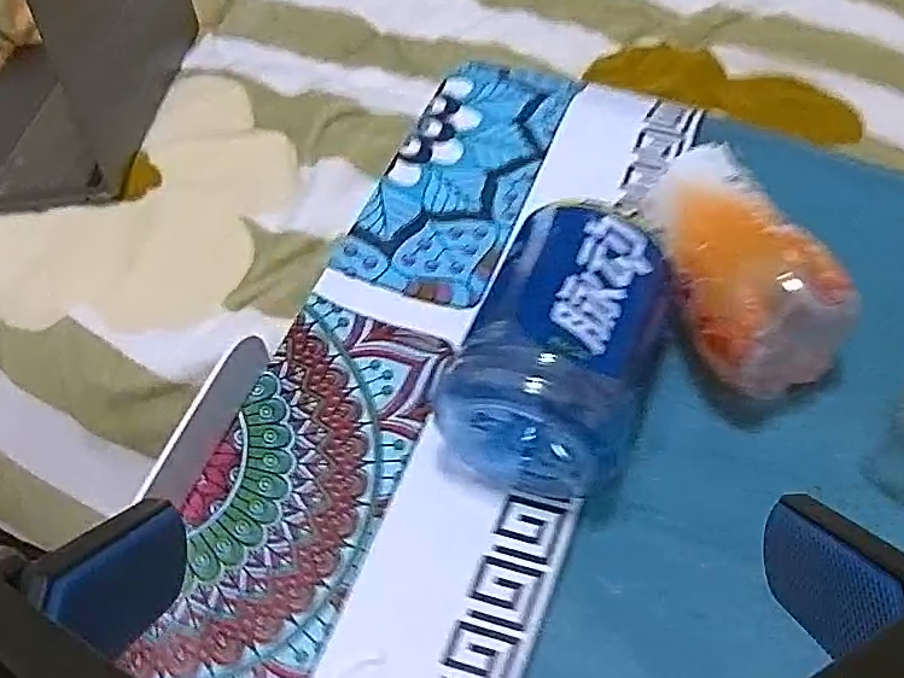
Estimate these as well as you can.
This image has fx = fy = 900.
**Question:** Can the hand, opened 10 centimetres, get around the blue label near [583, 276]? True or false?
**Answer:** true

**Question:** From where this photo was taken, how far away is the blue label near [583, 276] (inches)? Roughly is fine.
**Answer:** Maybe 12 inches.

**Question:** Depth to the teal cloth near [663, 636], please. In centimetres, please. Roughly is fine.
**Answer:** 28 centimetres, roughly.

